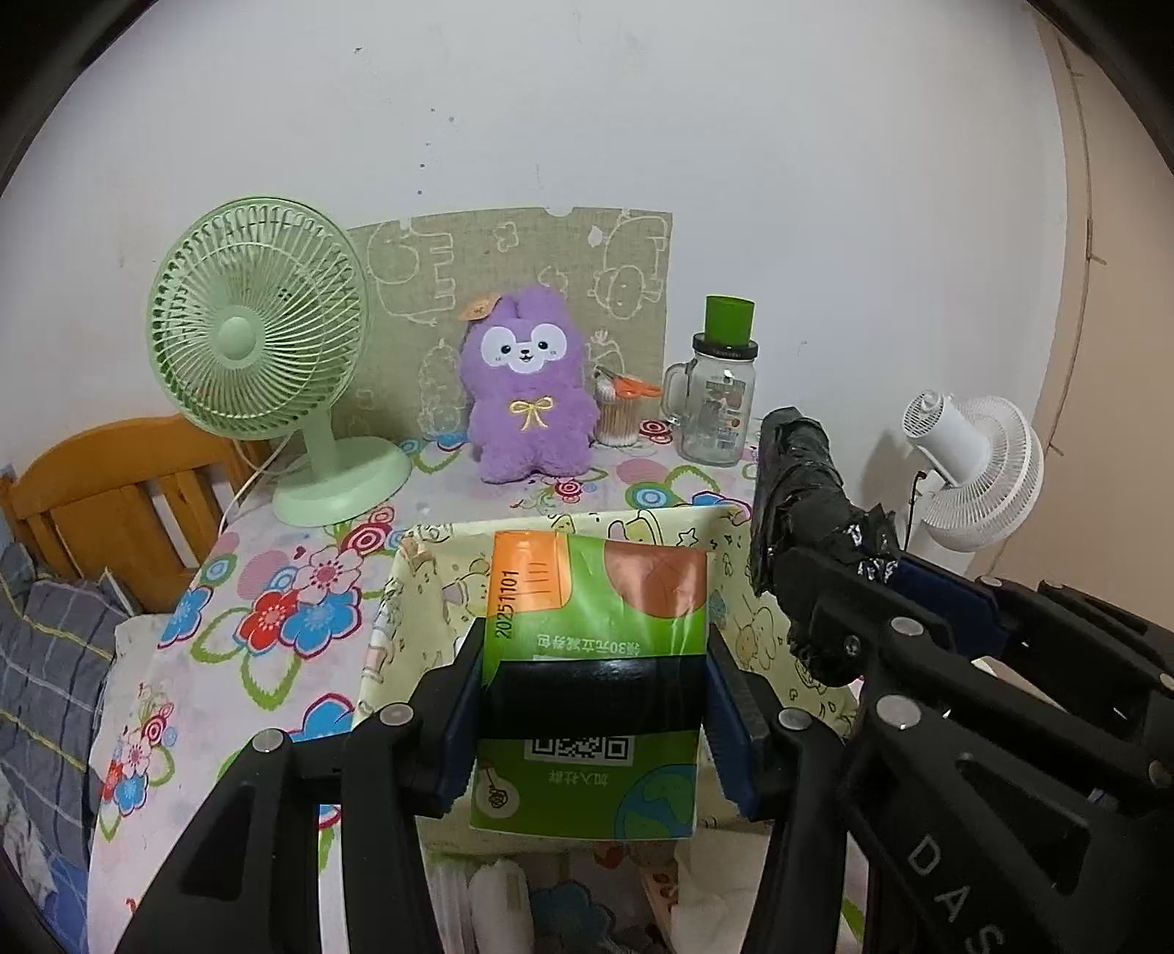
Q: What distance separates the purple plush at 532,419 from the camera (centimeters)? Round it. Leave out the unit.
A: 44
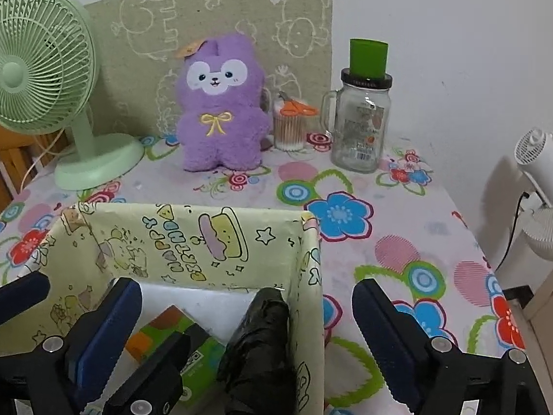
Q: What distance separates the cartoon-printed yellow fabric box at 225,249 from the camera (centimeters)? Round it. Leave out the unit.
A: 22
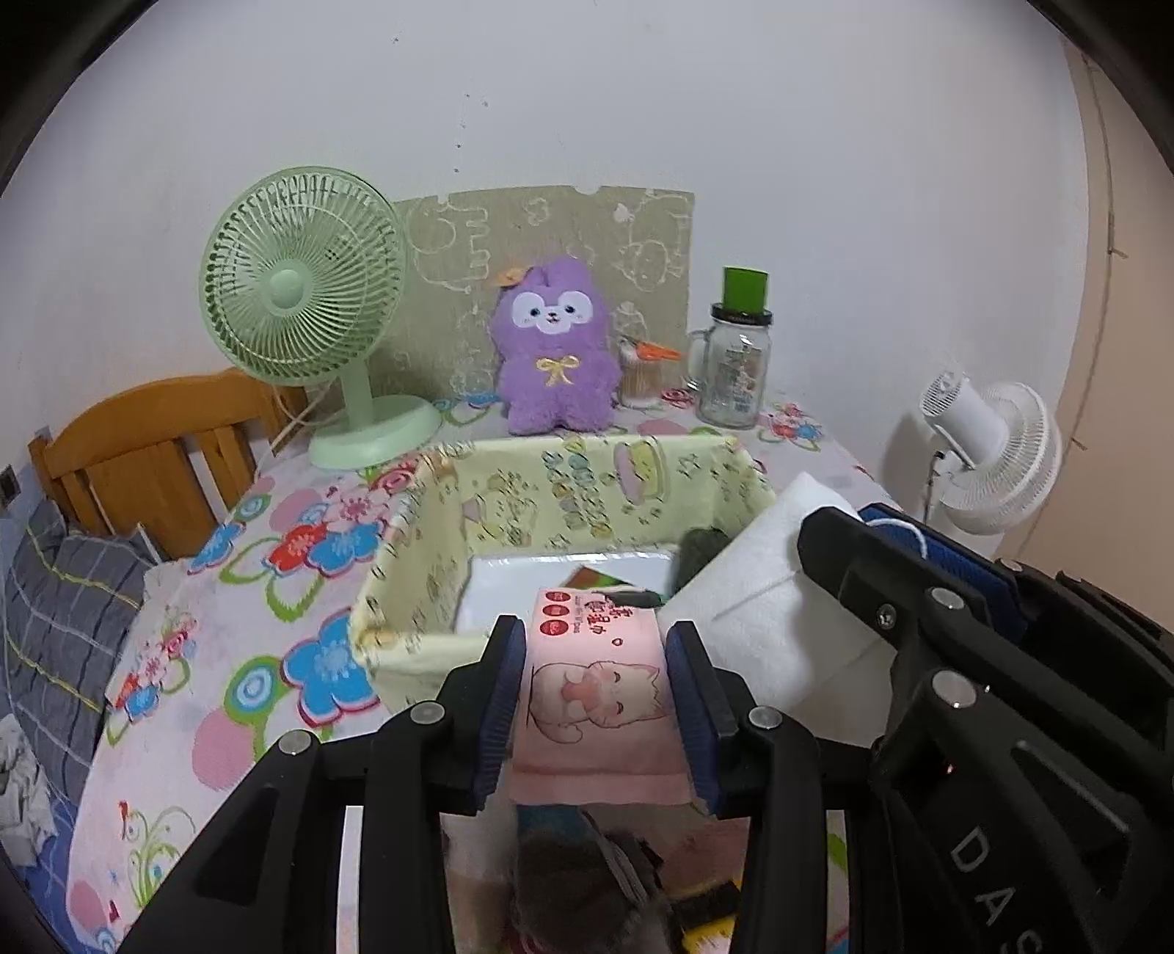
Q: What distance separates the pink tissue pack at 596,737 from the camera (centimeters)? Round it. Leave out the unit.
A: 10
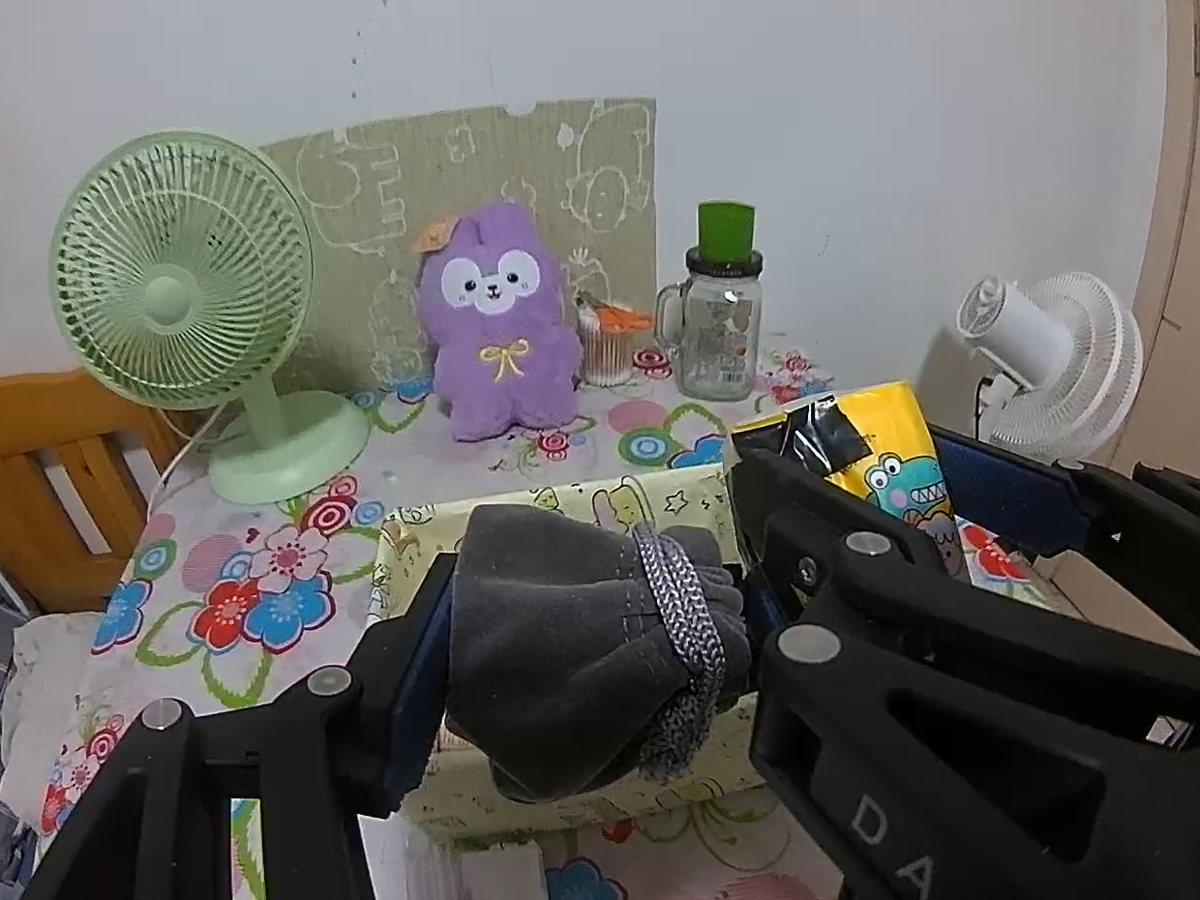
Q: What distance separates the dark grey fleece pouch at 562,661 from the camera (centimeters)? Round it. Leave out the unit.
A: 9
